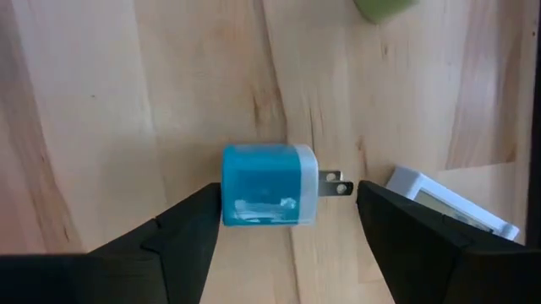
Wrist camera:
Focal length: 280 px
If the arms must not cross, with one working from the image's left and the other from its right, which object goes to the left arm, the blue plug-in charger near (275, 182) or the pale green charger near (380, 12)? the blue plug-in charger
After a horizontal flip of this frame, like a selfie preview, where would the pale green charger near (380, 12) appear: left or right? left
